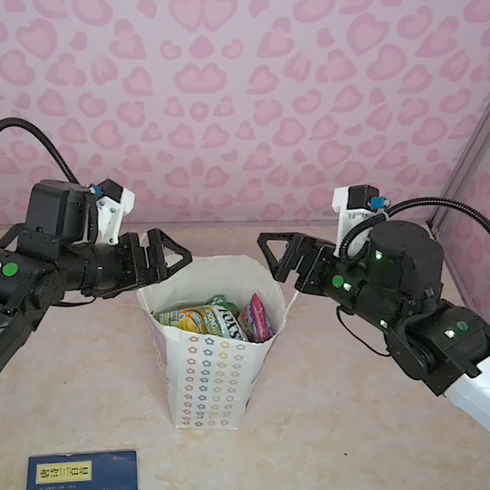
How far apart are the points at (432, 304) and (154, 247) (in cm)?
30.9
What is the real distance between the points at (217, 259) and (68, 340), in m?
0.39
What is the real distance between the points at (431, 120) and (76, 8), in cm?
75.0
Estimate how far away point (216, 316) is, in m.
0.84
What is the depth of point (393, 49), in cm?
94.3
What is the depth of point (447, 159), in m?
1.13
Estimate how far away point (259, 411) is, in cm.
92.6
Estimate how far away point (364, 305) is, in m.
0.57
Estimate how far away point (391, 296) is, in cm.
55.2
